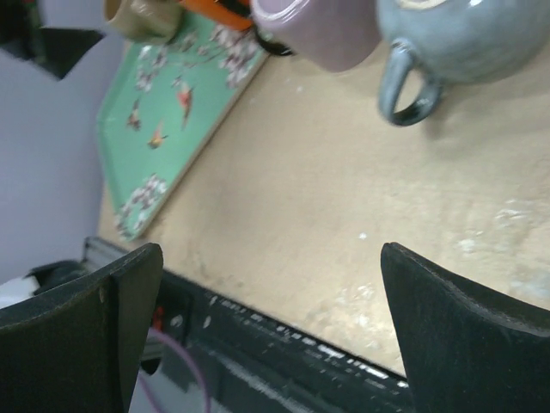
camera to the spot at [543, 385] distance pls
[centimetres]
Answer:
6.0
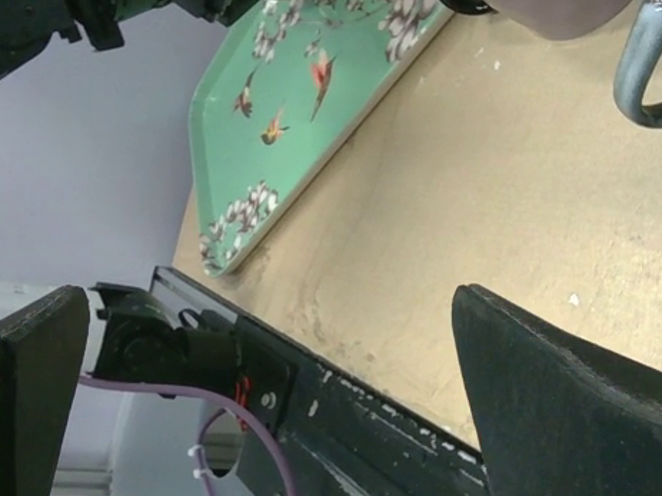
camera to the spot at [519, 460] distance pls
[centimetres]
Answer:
11.4
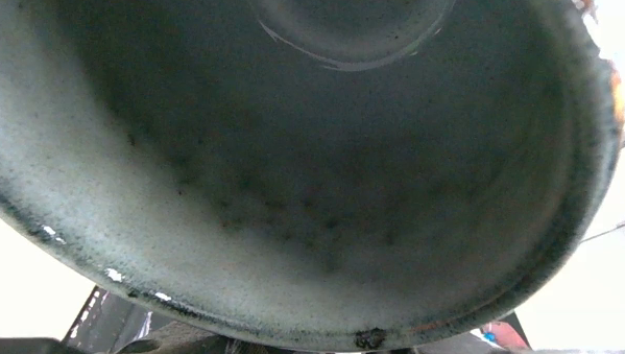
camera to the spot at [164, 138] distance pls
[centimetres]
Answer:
9.3
